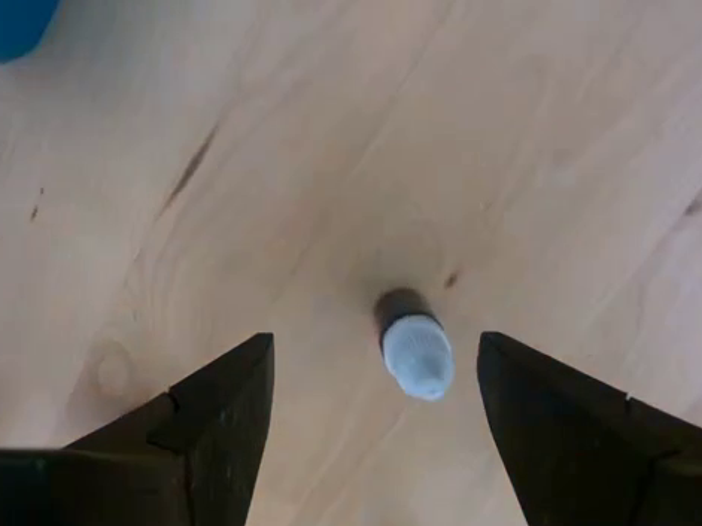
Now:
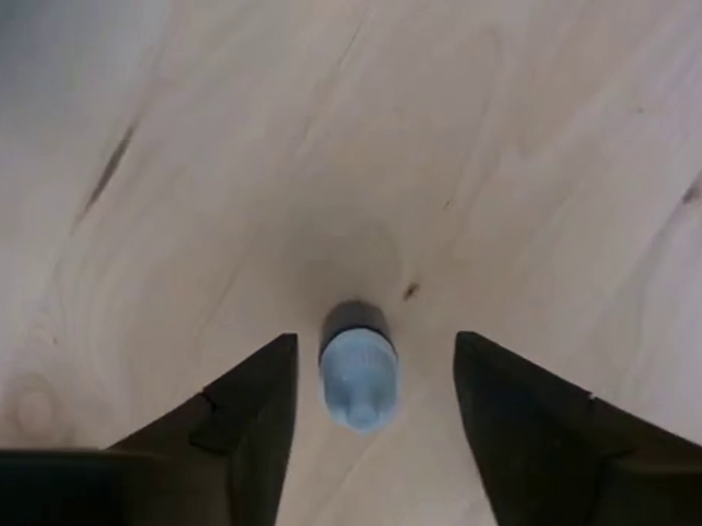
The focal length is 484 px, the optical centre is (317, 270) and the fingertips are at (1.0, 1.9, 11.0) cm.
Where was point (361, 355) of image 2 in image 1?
[419, 336]
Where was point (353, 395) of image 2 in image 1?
[418, 371]
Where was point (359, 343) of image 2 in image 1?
[417, 326]
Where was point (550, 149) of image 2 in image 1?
[578, 166]
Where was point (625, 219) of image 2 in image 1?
[636, 226]
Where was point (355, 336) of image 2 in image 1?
[413, 320]
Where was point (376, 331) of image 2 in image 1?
[430, 316]
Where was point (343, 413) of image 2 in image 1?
[412, 385]
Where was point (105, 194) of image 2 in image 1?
[187, 188]
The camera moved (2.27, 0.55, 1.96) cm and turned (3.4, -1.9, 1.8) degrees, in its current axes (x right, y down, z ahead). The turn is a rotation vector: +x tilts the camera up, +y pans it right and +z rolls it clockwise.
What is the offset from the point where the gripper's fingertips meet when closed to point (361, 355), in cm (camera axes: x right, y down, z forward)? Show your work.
In image 1: (419, 336)
Lens distortion: small
With the camera's turn undone = (419, 336) rotated by (-3.4, 1.9, -1.8) degrees = (439, 363)
Disparity in x = 439 - 361 = 78 px
Pixels from centre = 439 - 317 = 122 px
Depth = (focal length × move right - pixels from centre × move ahead) / disparity = (484 × 2.27 - 122 × 1.96) / 78 = (1098.68 - 239.12) / 78 = 859.56 / 78 = 11.0 cm
Right of the camera = (x - centre x) × depth / focal length = (361 - 317) × 11.0 / 484 = 1.0 cm
Down from the camera = (y - centre y) × depth / focal length = (355 - 270) × 11.0 / 484 = 1.9 cm
Offset = (right, down, depth) - fingertips = (1.0, 1.9, 11.0) - (1.0, 1.9, 11.0) = (0.0, 0.0, 0.0) cm
Between the fingers? yes
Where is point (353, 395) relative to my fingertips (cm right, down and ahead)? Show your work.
In image 1: (418, 371)
Lens distortion: small
With the camera's turn undone = (418, 371) rotated by (-3.4, 1.9, -1.8) degrees = (440, 399)
Disparity in x = 440 - 353 = 87 px
Pixels from centre = 440 - 317 = 123 px
Depth = (focal length × move right - pixels from centre × move ahead) / disparity = (484 × 2.27 - 123 × 1.96) / 87 = (1098.68 - 241.08) / 87 = 857.6 / 87 = 9.9 cm
Right of the camera = (x - centre x) × depth / focal length = (353 - 317) × 9.9 / 484 = 0.7 cm
Down from the camera = (y - centre y) × depth / focal length = (395 - 270) × 9.9 / 484 = 2.6 cm
Offset = (right, down, depth) - fingertips = (0.7, 2.6, 9.9) - (1.0, 1.9, 11.0) = (-0.3, 0.7, -1.1) cm
Between the fingers? yes
